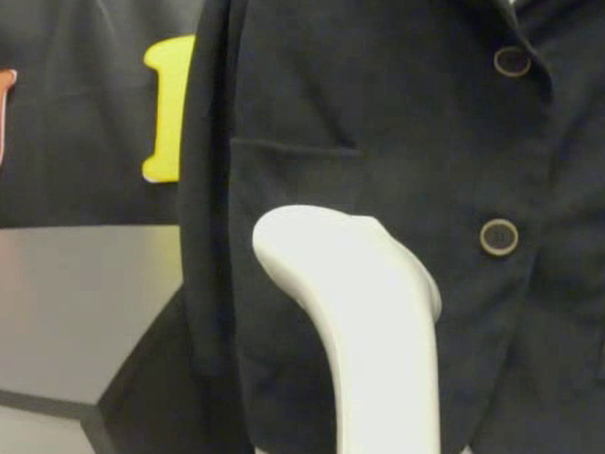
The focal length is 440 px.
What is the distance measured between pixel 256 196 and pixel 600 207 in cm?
20.4

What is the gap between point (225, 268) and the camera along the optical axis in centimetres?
29.3

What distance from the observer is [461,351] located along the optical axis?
0.238m

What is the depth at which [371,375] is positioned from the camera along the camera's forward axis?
0.372ft

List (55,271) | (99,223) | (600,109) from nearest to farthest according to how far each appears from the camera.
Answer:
(600,109)
(55,271)
(99,223)

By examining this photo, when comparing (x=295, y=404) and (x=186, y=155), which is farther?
(x=186, y=155)

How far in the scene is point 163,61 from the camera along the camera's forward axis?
0.694 m

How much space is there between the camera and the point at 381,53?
0.235 meters

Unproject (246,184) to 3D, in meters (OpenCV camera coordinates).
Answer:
(-0.032, -0.029, 0.252)

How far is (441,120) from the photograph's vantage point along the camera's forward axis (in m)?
0.236

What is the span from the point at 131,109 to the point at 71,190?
20.5 centimetres

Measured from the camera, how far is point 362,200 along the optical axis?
9.62 inches

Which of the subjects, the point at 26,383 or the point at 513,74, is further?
the point at 513,74

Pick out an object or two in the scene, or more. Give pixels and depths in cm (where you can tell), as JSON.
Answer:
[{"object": "jacket", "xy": [385, 162], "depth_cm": 24.1}, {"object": "grey cabinet", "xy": [16, 310]}, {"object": "steamer", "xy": [385, 434], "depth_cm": 10.1}]

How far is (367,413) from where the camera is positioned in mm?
106

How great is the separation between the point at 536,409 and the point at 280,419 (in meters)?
0.176

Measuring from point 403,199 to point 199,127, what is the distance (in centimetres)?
14.6

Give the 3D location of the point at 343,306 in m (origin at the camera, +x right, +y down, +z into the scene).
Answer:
(0.012, 0.027, 0.129)
